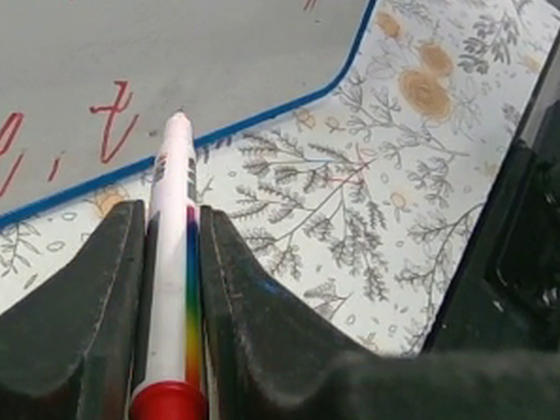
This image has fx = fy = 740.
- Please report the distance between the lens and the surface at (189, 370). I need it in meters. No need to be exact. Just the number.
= 0.10
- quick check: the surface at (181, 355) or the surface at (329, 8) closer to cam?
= surface at (181, 355)
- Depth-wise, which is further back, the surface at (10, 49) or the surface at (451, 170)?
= surface at (451, 170)
